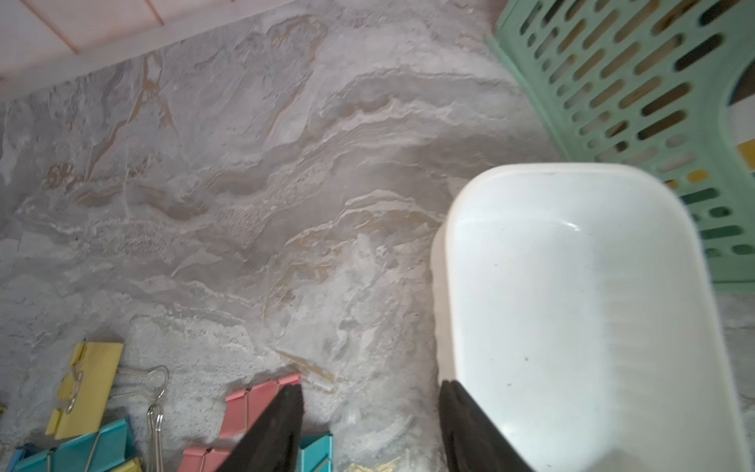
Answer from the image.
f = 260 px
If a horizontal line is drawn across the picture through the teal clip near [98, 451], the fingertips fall above it.
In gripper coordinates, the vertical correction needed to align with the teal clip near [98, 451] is 3.8 in down.
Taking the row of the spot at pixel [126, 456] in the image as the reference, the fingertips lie above it.
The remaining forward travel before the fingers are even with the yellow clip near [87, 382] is 2.0 in.
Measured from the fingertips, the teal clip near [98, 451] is 7.8 in away.
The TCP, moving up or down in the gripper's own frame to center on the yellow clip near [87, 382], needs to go 2.5 in down.
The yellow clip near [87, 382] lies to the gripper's left.
